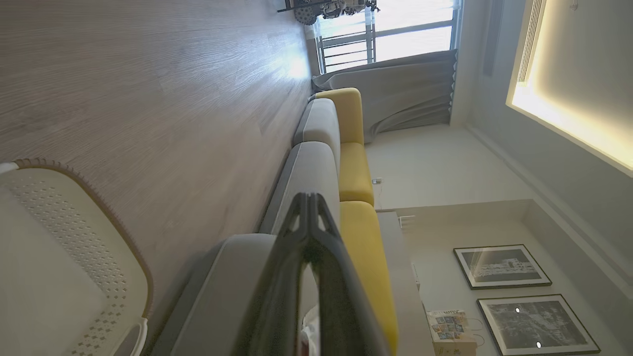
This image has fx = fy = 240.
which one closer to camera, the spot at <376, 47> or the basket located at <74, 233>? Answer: The basket located at <74, 233>
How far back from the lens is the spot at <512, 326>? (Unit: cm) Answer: 154.7 centimetres
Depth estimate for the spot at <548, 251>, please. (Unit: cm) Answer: 201.0 centimetres
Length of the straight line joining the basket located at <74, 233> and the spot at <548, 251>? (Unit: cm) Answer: 297.9 centimetres
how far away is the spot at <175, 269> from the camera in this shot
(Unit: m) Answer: 0.645 metres
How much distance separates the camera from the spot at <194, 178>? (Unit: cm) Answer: 76.0 centimetres
